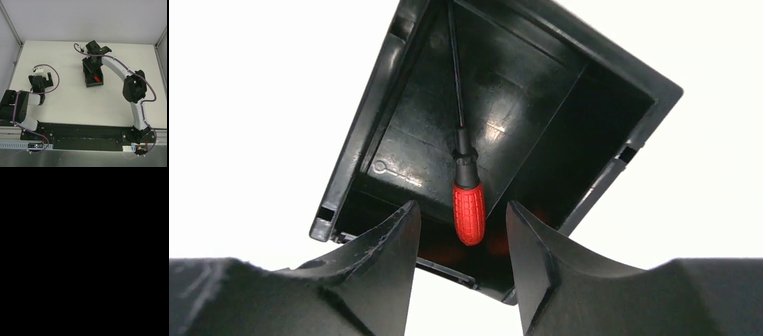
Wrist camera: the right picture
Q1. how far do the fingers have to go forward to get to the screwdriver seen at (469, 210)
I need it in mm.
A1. About 29 mm, forward only.

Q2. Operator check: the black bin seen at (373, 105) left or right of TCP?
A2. Left, no doubt.

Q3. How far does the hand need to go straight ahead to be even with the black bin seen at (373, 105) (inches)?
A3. Roughly 0.6 in.

